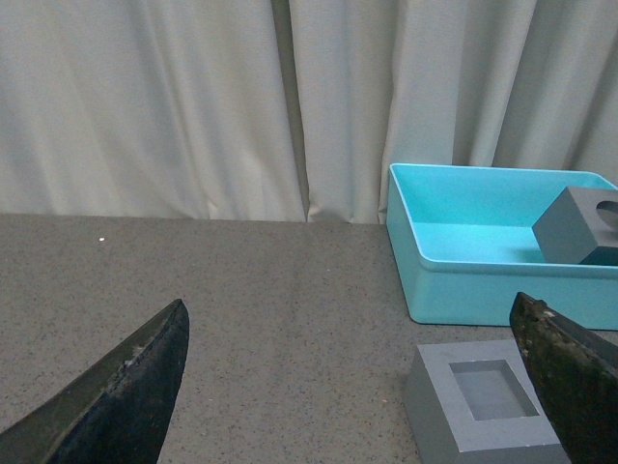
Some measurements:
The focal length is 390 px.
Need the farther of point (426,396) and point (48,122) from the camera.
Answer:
point (48,122)
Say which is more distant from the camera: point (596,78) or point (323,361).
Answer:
point (596,78)
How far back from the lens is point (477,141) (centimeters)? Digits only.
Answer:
57.5
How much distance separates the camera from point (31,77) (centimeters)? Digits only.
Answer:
52.2
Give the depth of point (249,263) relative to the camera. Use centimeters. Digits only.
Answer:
54.6
